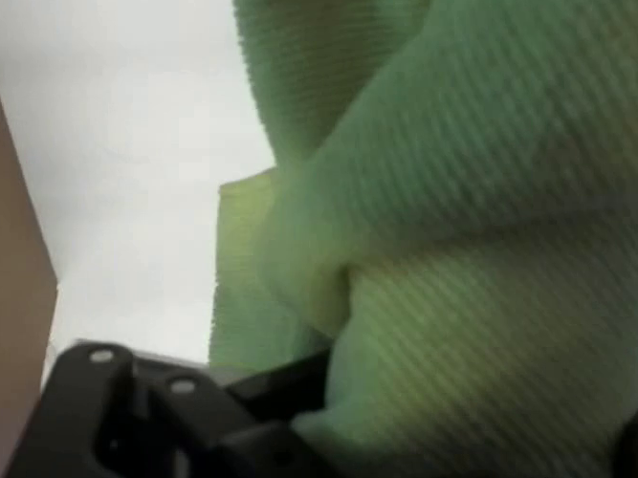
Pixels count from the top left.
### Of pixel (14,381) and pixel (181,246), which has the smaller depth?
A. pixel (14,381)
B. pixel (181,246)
A

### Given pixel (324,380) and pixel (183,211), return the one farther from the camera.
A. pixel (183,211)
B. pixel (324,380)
A

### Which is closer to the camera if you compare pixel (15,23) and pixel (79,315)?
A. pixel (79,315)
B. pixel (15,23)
B

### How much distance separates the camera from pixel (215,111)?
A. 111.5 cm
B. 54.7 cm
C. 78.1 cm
B

